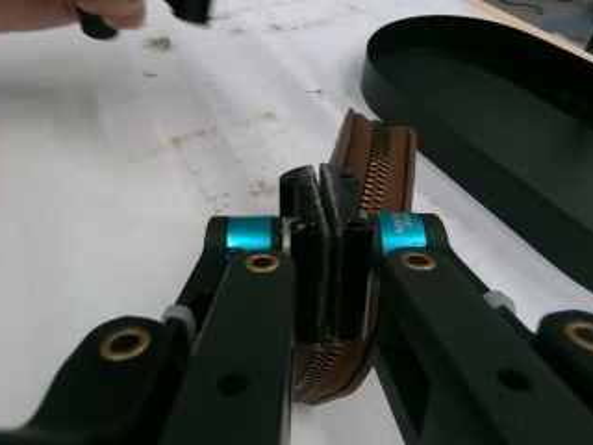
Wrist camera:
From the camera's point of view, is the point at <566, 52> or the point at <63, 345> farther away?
point at <566, 52>
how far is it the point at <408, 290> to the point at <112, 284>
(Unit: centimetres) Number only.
16.4
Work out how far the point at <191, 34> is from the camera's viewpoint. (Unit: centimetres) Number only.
37.0
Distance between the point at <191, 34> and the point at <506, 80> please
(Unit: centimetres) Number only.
28.0
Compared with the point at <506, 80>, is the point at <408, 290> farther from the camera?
no
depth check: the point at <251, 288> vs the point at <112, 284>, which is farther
point at <112, 284>
